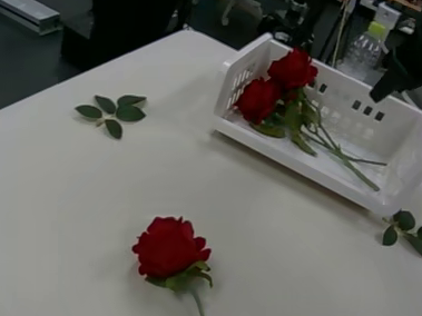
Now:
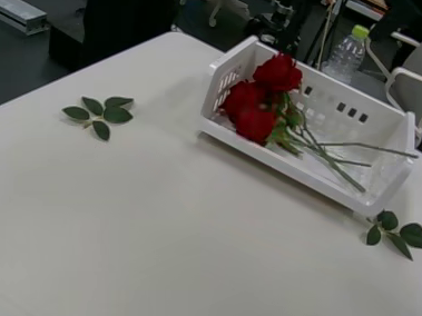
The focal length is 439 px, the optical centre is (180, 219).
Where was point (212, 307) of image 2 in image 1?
[225, 308]
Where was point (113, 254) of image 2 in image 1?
[125, 253]
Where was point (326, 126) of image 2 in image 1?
[341, 124]
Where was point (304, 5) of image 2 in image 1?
[318, 2]
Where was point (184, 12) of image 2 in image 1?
[196, 11]
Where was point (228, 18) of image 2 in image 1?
[241, 16]
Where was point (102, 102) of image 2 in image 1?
[115, 101]
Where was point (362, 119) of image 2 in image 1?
[378, 117]
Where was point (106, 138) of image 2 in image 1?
[118, 136]
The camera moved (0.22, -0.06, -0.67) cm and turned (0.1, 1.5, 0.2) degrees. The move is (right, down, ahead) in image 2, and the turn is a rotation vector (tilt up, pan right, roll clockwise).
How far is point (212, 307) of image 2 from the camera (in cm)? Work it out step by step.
In image 1: (225, 308)
Lens distortion: small
Corrected for the turn = (225, 308) rotated by (-0.1, -1.5, -0.2) degrees = (214, 308)
Disparity in x = 214 - 212 = 2 px, too small to triangulate
Depth ≈ 51.8 cm
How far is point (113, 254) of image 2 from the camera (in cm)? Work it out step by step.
In image 1: (125, 253)
Lens distortion: small
Corrected for the turn = (125, 253) rotated by (-0.1, -1.5, -0.2) degrees = (113, 254)
Disparity in x = 113 - 113 = 0 px, too small to triangulate
Depth ≈ 53.5 cm
